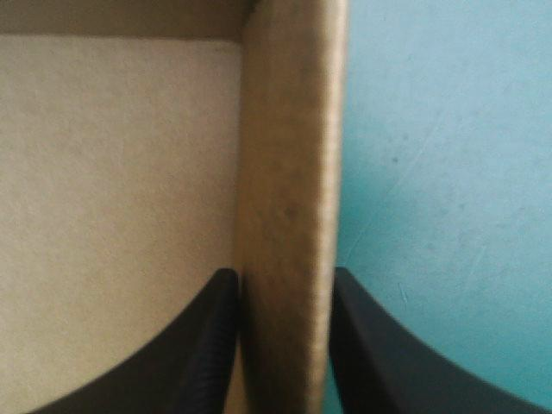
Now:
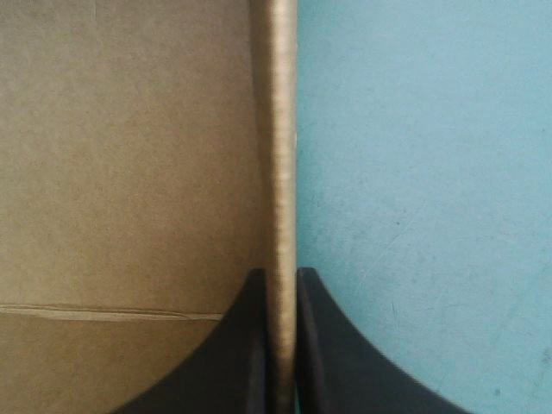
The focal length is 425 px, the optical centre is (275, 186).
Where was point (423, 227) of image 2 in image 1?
[430, 160]
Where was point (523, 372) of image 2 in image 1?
out of view
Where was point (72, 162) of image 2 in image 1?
out of view
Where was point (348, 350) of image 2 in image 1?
on the gripper
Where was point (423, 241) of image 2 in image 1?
[432, 184]
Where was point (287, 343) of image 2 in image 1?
moved
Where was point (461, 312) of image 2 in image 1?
[501, 284]
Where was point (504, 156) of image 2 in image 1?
out of view
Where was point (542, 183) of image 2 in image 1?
out of view
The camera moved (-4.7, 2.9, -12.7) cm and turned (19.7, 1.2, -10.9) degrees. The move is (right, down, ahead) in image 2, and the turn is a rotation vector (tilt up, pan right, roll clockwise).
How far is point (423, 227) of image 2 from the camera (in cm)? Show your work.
In image 1: (430, 160)
Lens distortion: small
Without the rotation = (430, 160) rotated by (-19.7, -1.2, 10.9) degrees = (415, 339)
Shift in y = 339 - 227 = 112 px
Pixels from centre = 339 - 186 = 153 px
Depth = (focal length * move down - pixels from centre * move ahead) / shift = (425 * 2.9 - 153 * (-12.7)) / 112 = (1232.5 - (-1943.1)) / 112 = 3175.6 / 112 = 28.4 cm
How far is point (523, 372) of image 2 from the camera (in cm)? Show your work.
In image 1: out of view, so can't triangulate
Depth ≈ 26.6 cm
